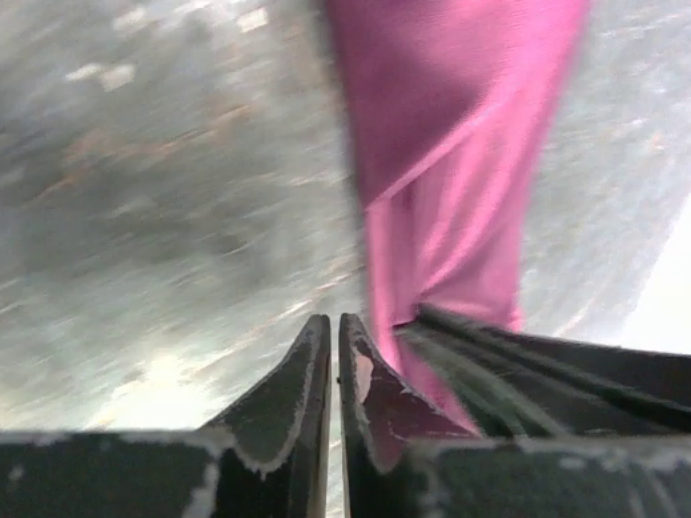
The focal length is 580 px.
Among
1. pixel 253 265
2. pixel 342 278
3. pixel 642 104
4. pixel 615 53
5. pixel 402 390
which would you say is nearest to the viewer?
pixel 402 390

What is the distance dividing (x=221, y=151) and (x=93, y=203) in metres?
0.03

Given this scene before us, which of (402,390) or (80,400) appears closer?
(402,390)

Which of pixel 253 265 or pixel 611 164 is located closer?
pixel 253 265

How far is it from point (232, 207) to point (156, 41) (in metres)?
0.04

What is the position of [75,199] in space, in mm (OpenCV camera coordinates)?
(-51, -11, 107)

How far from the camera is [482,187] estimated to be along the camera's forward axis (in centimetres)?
19.4

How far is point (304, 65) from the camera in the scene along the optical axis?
0.13 metres

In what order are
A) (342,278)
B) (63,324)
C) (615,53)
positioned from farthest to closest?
(615,53), (342,278), (63,324)

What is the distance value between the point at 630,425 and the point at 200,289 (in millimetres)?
129

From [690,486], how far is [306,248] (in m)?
0.14

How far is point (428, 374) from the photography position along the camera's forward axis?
227mm

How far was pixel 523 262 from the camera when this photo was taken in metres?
0.30

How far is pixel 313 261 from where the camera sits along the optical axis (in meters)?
0.17

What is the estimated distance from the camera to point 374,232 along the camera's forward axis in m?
0.18

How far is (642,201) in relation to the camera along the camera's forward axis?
17.74 inches

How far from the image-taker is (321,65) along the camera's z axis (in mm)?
137

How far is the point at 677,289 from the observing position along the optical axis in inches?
26.02

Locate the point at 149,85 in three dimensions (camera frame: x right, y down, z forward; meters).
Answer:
(-0.037, -0.033, 0.107)

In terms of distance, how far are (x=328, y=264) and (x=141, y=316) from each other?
0.06 metres

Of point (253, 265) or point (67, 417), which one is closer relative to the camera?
point (67, 417)

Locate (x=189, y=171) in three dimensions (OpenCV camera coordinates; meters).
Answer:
(-0.033, -0.019, 0.123)

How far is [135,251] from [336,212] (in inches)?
2.47
